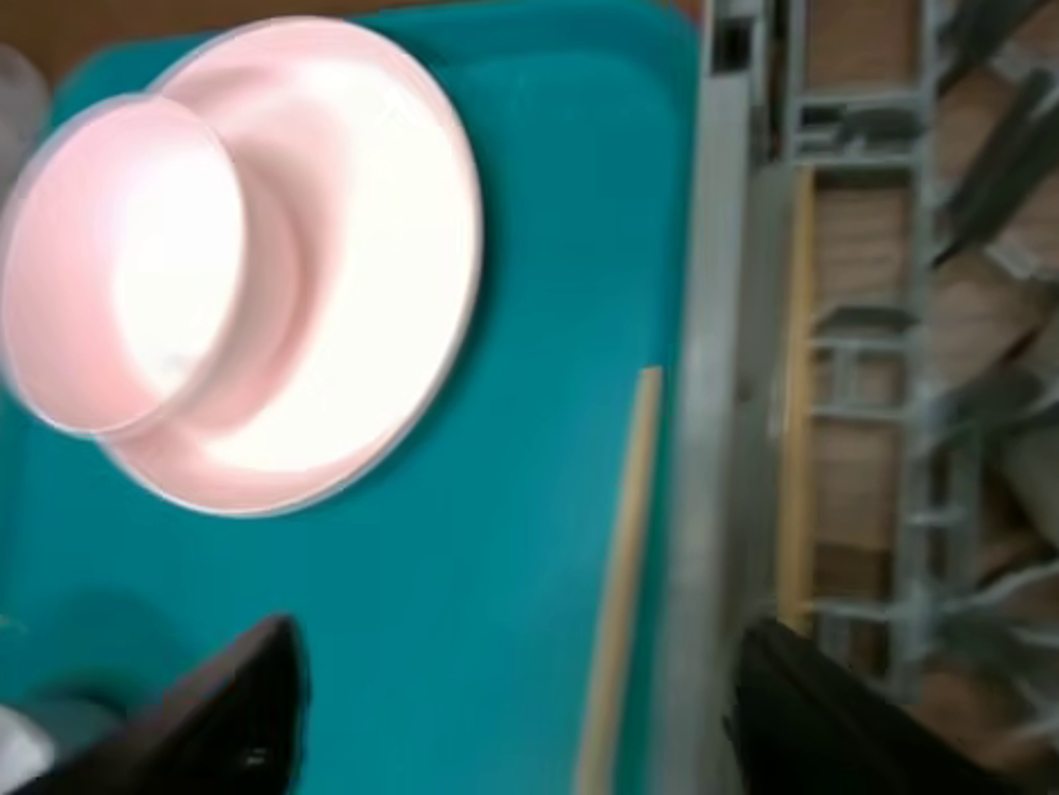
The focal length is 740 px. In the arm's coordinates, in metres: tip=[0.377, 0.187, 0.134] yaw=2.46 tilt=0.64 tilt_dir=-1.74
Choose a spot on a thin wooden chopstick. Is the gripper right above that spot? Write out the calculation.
Thin wooden chopstick: at (637, 482)
Spot straight below the gripper: (672, 550)
Gap right in the picture ≈ -0.011 m
Gap up in the picture ≈ 0.021 m
Picture right, in the arm's axes = (cos(yaw), sin(yaw)) = (cos(2.46), sin(2.46)) = (-0.777, 0.630)
Picture up, in the arm's axes = (-sin(yaw), cos(yaw)) = (-0.630, -0.777)
Move = gap right · picture right + gap up · picture up = -0.011 · (-0.777, 0.630) + 0.021 · (-0.630, -0.777) = (-0.005, -0.023) m
Goal = tip + move = (0.377, 0.187) + (-0.005, -0.023) = (0.372, 0.164) m
Distance to move = √((-0.005)² + (-0.023)²) = 0.024 m
Lined up (within 0.02 m)? 0.024 ≥ 0.02, so no
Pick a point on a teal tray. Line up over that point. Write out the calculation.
Teal tray: at (436, 572)
Spot straight below the gripper: (672, 550)
Gap right in the picture ≈ -0.079 m
Gap up in the picture ≈ -0.010 m
Picture right, in the arm's axes = (cos(yaw), sin(yaw)) = (cos(2.46), sin(2.46)) = (-0.777, 0.630)
Picture up, in the arm's axes = (-sin(yaw), cos(yaw)) = (-0.630, -0.777)
Move = gap right · picture right + gap up · picture up = -0.079 · (-0.777, 0.630) + (-0.010) · (-0.630, -0.777) = (0.068, -0.042) m
Goal = tip + move = (0.377, 0.187) + (0.068, -0.042) = (0.445, 0.145) m
Distance to move = √(0.068² + (-0.042)²) = 0.080 m
Lined up already (within 0.02 m)? 0.080 ≥ 0.02, so no
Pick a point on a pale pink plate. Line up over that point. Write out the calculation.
Pale pink plate: at (330, 116)
Spot straight below the gripper: (672, 550)
Gap right in the picture ≈ -0.124 m
Gap up in the picture ≈ 0.158 m
Picture right, in the arm's axes = (cos(yaw), sin(yaw)) = (cos(2.46), sin(2.46)) = (-0.777, 0.630)
Picture up, in the arm's axes = (-sin(yaw), cos(yaw)) = (-0.630, -0.777)
Move = gap right · picture right + gap up · picture up = -0.124 · (-0.777, 0.630) + 0.158 · (-0.630, -0.777) = (-0.003, -0.201) m
Goal = tip + move = (0.377, 0.187) + (-0.003, -0.201) = (0.374, -0.014) m
Distance to move = √((-0.003)² + (-0.201)²) = 0.201 m
Lined up already (within 0.02 m)? 0.201 ≥ 0.02, so no
